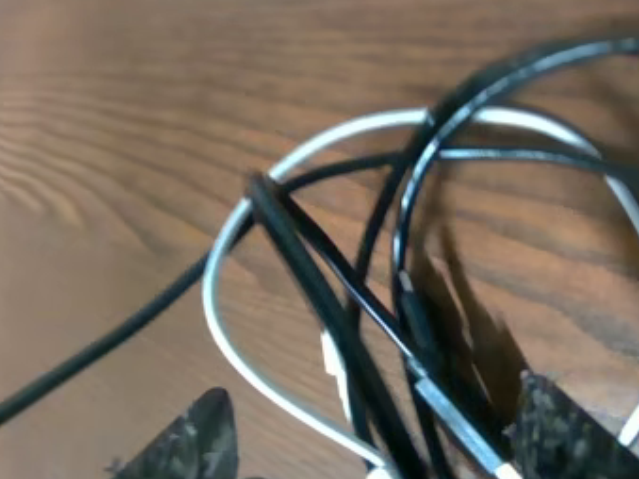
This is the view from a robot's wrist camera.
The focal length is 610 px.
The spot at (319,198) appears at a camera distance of 21.7 centimetres.
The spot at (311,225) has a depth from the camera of 20.7 centimetres.
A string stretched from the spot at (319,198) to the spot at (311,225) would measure 1.4 centimetres.
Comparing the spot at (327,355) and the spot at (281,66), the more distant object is the spot at (281,66).
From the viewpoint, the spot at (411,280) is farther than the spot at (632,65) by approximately 4.1 centimetres.
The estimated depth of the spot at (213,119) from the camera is 27.1 centimetres.
